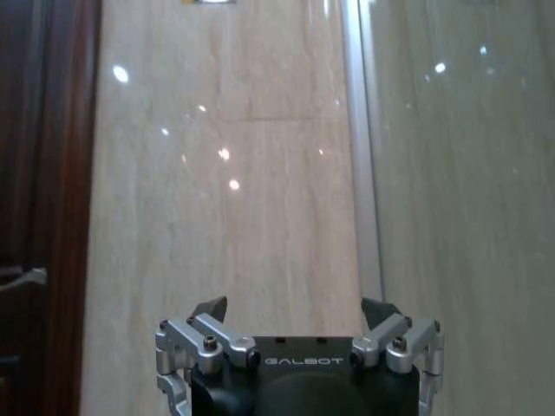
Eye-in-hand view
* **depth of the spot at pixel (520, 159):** 601mm
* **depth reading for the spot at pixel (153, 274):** 518mm
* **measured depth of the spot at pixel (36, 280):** 561mm
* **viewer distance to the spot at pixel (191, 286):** 519mm
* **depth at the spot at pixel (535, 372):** 530mm
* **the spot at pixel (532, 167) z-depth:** 599mm
